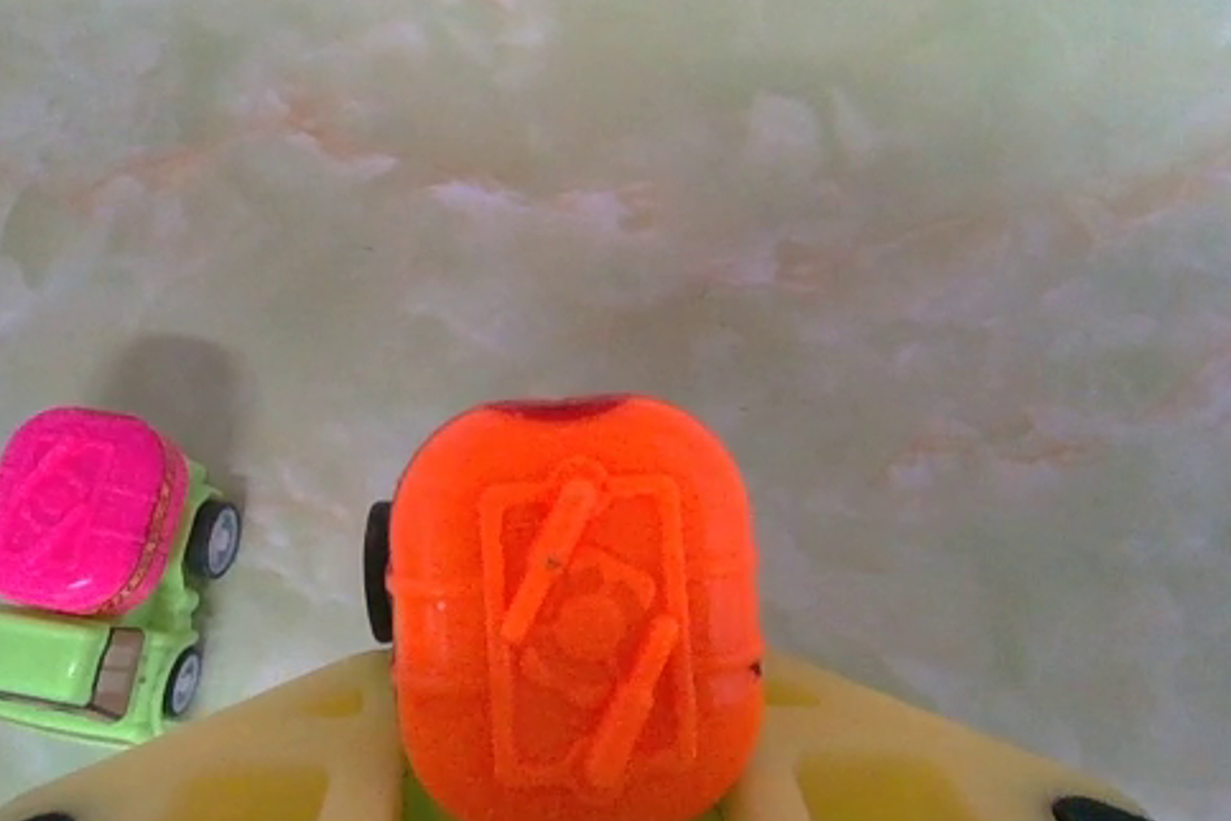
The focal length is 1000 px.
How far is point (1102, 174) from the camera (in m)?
0.18
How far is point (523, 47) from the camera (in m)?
0.19
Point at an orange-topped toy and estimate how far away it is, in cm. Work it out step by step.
Pixel: (572, 574)
Opposite edges: (394, 632), (757, 606)
Size in the image = √((757 - 394)² + (632 - 606)²) = 364 px
Physical size ≈ 2.3 cm
Depth = focal length × physical size / size in the image = 1000 × 2.3 / 364 = 6.3 cm
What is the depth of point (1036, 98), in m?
0.18
